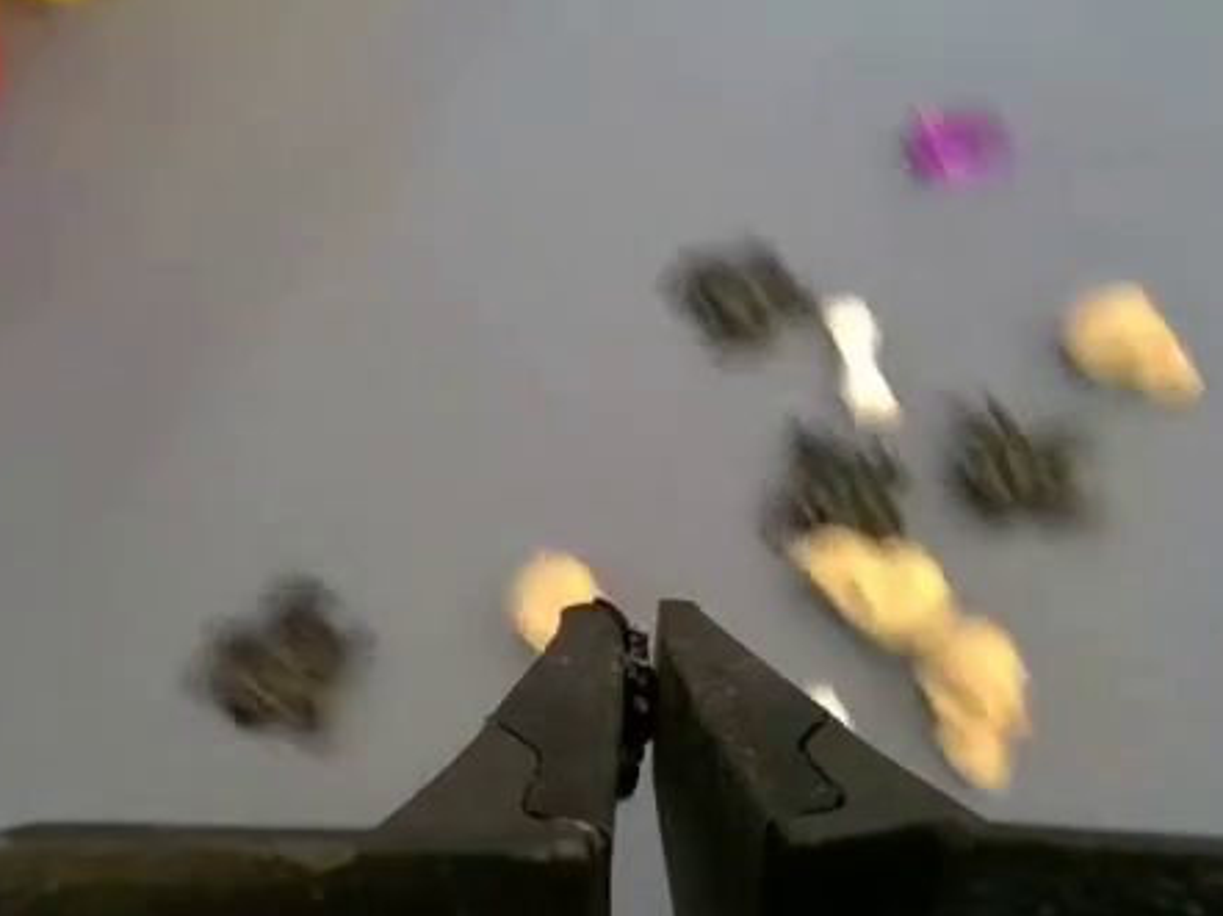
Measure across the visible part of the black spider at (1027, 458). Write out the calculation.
Physical size ≈ 2.3 cm
Edges: (956, 456), (1075, 461)
Size in the image = √((1075 − 956)² + (461 − 456)²) = 119 px
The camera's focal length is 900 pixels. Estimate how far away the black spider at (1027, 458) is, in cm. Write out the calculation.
Depth = focal length × physical size / size in the image = 900 × 2.3 / 119 = 17.4 cm
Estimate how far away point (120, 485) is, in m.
0.18
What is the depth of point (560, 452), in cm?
17.9
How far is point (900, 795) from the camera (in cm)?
6.2
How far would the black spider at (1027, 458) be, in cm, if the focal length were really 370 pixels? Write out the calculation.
Depth = focal length × physical size / size in the image = 370 × 2.3 / 119 = 7.2 cm
